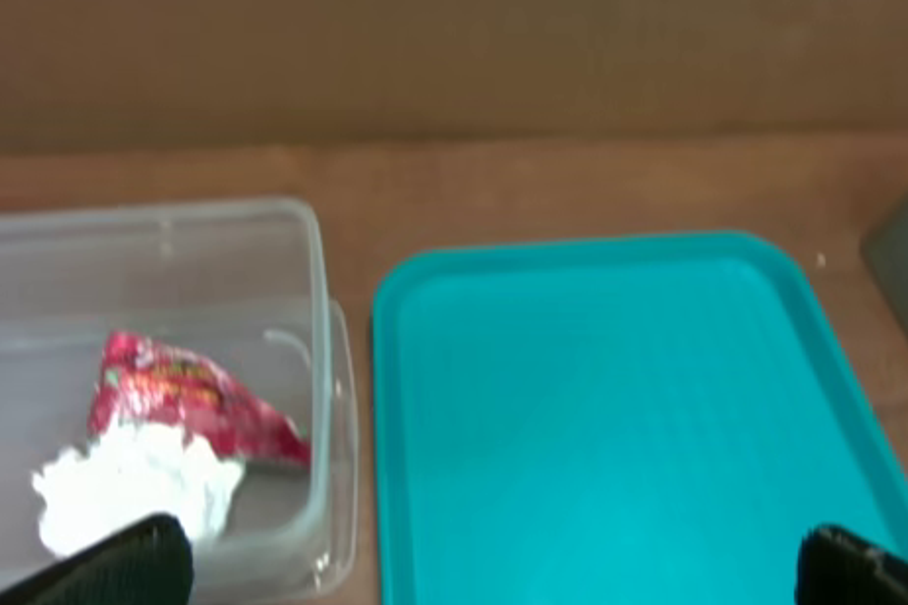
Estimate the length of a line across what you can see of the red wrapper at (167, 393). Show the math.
Actual size ≈ 10.3 cm
Endpoints: (98, 383), (275, 409)
Size in pixels = √((275 − 98)² + (409 − 383)²) = 179 px
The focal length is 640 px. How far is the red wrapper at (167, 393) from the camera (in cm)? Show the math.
Distance from the camera = focal length × actual size / size in pixels = 640 × 10.3 / 179 = 36.8 cm
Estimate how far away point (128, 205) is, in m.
0.481
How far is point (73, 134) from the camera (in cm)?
49.8
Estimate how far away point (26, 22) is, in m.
0.423
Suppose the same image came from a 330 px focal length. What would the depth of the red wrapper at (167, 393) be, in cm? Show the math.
Distance from the camera = focal length × actual size / size in pixels = 330 × 10.3 / 179 = 19.0 cm
